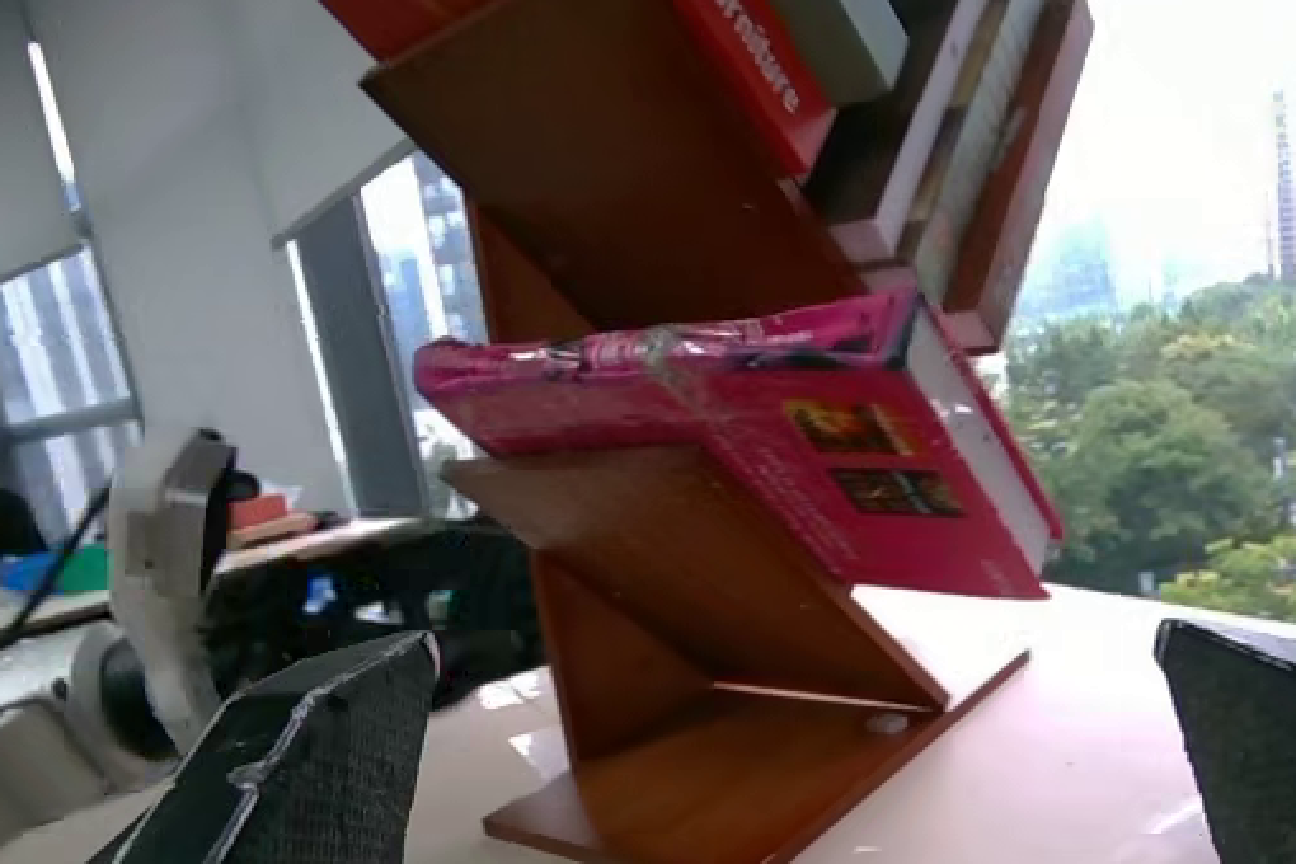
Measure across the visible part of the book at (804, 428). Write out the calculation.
Physical size ~ 23.8 cm
Edges: (423, 393), (1017, 448)
Apparent size = sqrt((1017 - 423)**2 + (448 - 393)**2) = 597 px
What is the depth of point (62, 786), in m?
0.35
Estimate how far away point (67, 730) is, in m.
0.35
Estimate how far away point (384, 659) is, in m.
0.09
